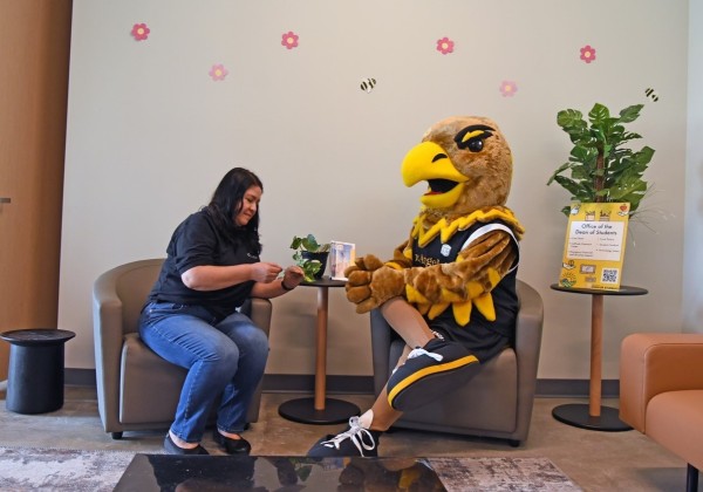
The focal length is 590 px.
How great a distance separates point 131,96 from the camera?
301 centimetres

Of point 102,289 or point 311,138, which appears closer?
point 102,289

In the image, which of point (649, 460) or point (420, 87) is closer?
point (649, 460)

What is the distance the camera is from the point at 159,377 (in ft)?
7.32

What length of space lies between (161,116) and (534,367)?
2.17m

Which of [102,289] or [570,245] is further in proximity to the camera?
[570,245]

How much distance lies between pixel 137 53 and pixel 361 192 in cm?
135

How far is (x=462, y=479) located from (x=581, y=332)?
1.47m

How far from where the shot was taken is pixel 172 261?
228 cm

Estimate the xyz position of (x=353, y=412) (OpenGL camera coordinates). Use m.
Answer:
(0.01, -0.77, -2.71)

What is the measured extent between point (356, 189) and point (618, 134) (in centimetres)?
127

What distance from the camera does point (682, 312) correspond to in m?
3.15

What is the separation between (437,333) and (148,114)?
186 centimetres

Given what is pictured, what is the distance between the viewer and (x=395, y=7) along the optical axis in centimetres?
309

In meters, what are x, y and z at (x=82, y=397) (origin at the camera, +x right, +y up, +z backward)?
(-1.29, -0.73, -2.83)

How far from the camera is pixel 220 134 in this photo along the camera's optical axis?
3.04m

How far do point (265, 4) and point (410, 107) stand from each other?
36.3 inches

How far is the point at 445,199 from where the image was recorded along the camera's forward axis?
8.07 ft

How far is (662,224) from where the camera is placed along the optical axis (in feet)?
10.4

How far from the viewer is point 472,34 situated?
311 cm

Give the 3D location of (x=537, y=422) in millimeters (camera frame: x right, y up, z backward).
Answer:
(852, -809, -2699)
